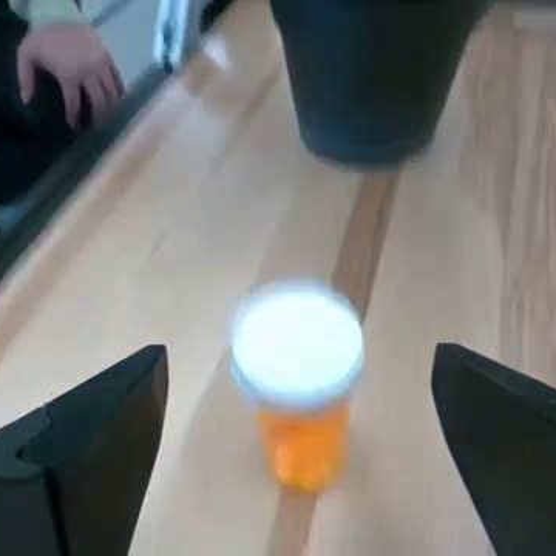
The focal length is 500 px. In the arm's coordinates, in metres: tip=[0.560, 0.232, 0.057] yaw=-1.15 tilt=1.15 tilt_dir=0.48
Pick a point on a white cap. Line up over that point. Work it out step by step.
White cap: at (295, 385)
Where the gripper would land: (304, 367)
Offset right in the picture ≈ -0.001 m
Offset up in the picture ≈ -0.010 m
Picture right, in the arm's axes = (cos(yaw), sin(yaw)) = (cos(-1.15), sin(-1.15)) = (0.408, -0.913)
Picture up, in the arm's axes = (-sin(yaw), cos(yaw)) = (0.913, 0.408)
Move = offset right × picture right + offset up × picture up = -0.001 × (0.408, -0.913) + (-0.010) × (0.913, 0.408) = (-0.010, -0.003) m
Target = tip + move = (0.560, 0.232) + (-0.010, -0.003) = (0.550, 0.229) m
Distance to move = √((-0.010)² + (-0.003)²) = 0.010 m
Lined up already (within 0.02 m)? 0.010 < 0.02, so yes
